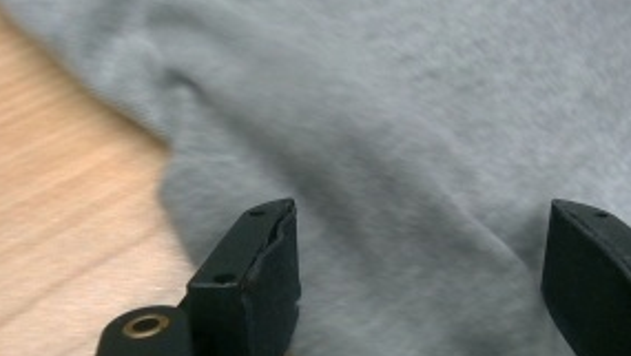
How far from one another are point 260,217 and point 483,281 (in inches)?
1.84

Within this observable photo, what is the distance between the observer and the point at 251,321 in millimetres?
72

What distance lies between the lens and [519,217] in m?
0.099

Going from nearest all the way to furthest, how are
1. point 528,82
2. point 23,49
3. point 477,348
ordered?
point 477,348 < point 528,82 < point 23,49

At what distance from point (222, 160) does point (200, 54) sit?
29 mm

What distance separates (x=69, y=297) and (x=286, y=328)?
55 millimetres

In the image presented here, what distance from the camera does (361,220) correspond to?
0.101 metres

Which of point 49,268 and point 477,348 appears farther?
point 49,268

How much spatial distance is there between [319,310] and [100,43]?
0.266 feet

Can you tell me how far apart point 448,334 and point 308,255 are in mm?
33

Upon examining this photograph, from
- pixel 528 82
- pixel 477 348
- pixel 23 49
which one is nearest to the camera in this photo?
pixel 477 348

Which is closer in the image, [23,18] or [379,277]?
[379,277]

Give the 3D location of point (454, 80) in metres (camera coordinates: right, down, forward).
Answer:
(0.034, -0.023, 0.113)

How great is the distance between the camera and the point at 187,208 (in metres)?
0.105

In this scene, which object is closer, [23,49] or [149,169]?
[149,169]

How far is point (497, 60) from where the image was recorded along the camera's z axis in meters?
0.117

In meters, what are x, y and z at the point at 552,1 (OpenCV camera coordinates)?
(0.066, -0.049, 0.129)

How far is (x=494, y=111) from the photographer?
11.0 cm

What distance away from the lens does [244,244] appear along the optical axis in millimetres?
81

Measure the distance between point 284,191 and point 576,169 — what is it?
0.065 meters

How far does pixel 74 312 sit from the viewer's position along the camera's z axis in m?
0.109

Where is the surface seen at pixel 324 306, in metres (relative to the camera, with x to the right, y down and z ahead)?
(0.002, 0.026, 0.096)

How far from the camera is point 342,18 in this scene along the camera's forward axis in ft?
0.406
